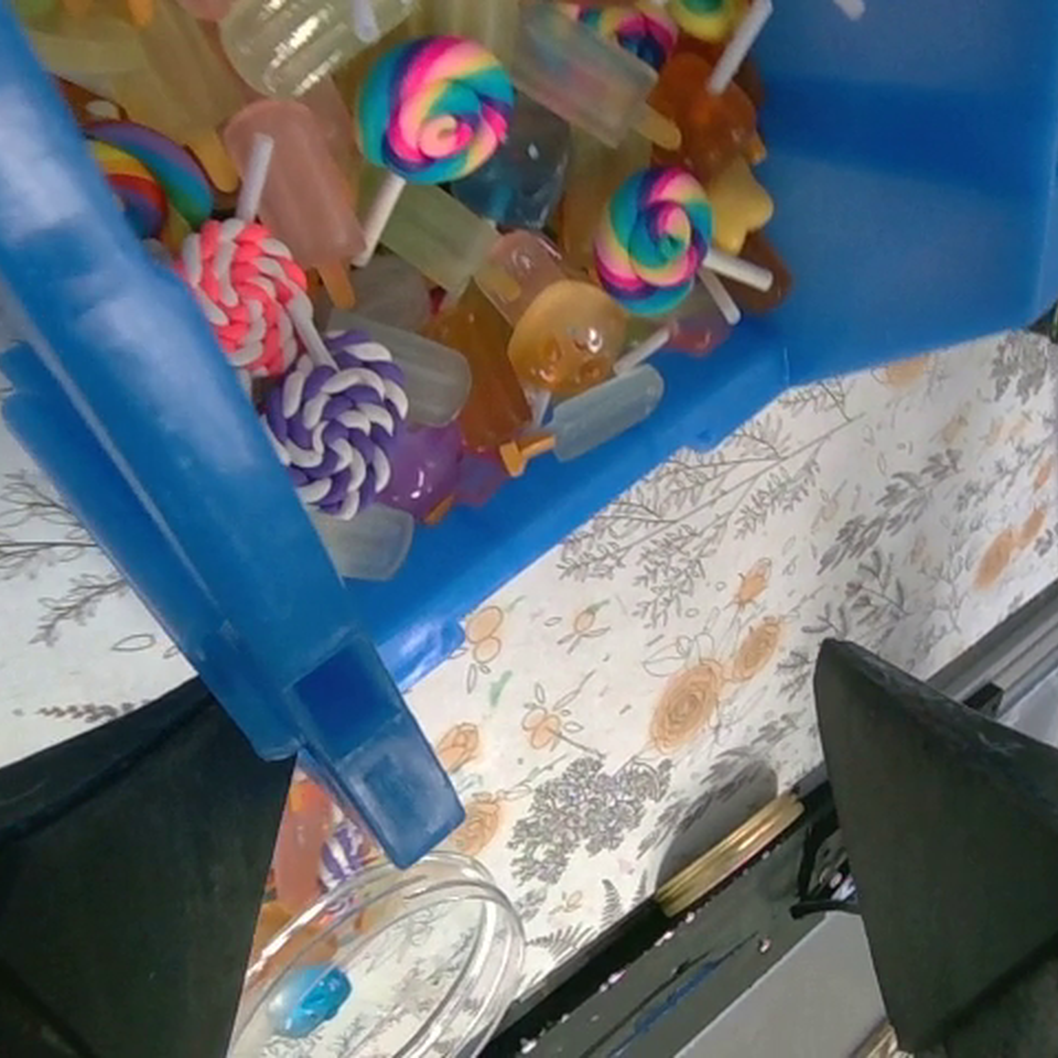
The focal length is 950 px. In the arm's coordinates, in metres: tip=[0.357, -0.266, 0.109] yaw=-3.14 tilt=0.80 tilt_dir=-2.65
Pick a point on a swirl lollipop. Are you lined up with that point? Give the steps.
Swirl lollipop: at (437, 87)
Going straight down, the gripper lands at: (402, 548)
Gap right in the picture: about 0.007 m
Gap up in the picture: about 0.079 m
Picture right, in the arm's axes = (cos(yaw), sin(yaw)) = (cos(-3.14), sin(-3.14)) = (-1.000, -0.002)
Picture up, in the arm's axes = (-sin(yaw), cos(yaw)) = (0.002, -1.000)
Move = gap right * picture right + gap up * picture up = 0.007 * (-1.000, -0.002) + 0.079 * (0.002, -1.000) = (-0.007, -0.079) m
New position = tip + move = (0.357, -0.266) + (-0.007, -0.079) = (0.350, -0.345) m
Distance to move = sqrt((-0.007)^2 + (-0.079)^2) = 0.079 m
Lined up (within 0.02 m)? 0.079 >= 0.02, so no
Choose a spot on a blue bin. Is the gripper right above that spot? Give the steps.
Blue bin: at (924, 120)
Going straight down, the gripper lands at: (402, 548)
Gap right in the picture: about 0.089 m
Gap up in the picture: about 0.072 m
Picture right, in the arm's axes = (cos(yaw), sin(yaw)) = (cos(-3.14), sin(-3.14)) = (-1.000, -0.002)
Picture up, in the arm's axes = (-sin(yaw), cos(yaw)) = (0.002, -1.000)
Move = gap right * picture right + gap up * picture up = 0.089 * (-1.000, -0.002) + 0.072 * (0.002, -1.000) = (-0.089, -0.072) m
New position = tip + move = (0.357, -0.266) + (-0.089, -0.072) = (0.268, -0.338) m
Distance to move = sqrt((-0.089)^2 + (-0.072)^2) = 0.114 m
Lined up (within 0.02 m)? 0.114 >= 0.02, so no
